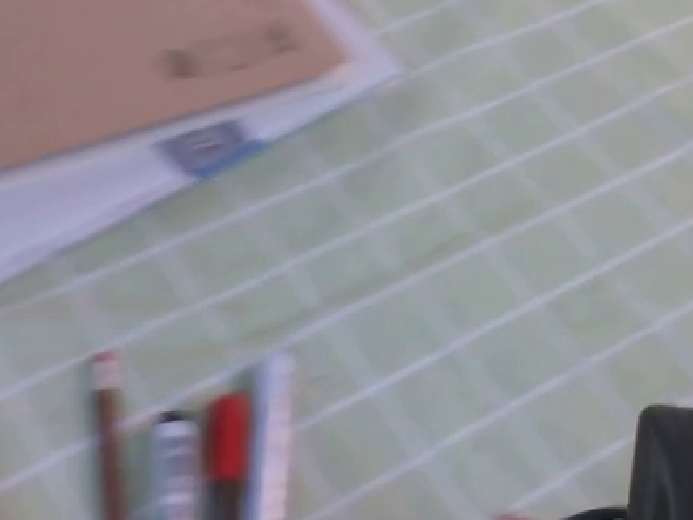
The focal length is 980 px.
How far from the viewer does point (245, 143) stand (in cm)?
51.0

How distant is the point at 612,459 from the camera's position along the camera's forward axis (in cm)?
44.0

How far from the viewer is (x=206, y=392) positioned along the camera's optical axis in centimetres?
45.1

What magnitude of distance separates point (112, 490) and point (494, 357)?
7.20 inches

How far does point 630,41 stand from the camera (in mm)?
589

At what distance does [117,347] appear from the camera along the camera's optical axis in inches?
18.22

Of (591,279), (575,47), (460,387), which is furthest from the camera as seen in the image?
(575,47)

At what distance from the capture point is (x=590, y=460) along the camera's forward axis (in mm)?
439

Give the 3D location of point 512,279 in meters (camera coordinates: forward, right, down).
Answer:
(0.491, 0.084, 0.010)

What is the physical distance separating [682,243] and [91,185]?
0.302 m

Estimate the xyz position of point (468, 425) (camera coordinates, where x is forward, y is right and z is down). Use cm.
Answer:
(44.7, 5.6, 7.6)

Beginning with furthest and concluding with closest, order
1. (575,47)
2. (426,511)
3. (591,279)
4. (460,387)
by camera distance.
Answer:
1. (575,47)
2. (591,279)
3. (460,387)
4. (426,511)

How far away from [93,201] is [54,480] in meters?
0.136

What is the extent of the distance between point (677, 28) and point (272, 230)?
28.8 centimetres

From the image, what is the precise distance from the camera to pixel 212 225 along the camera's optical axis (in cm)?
50.2

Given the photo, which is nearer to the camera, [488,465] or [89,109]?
[488,465]

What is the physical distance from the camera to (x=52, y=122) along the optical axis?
1.618ft

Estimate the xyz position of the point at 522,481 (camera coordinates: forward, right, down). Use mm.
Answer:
(433, 78, 99)

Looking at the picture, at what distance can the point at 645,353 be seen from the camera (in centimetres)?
47.0

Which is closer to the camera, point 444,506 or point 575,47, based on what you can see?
point 444,506

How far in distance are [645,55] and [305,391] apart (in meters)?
0.300

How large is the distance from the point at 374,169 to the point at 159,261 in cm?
12.4

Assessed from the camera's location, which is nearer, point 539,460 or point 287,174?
point 539,460
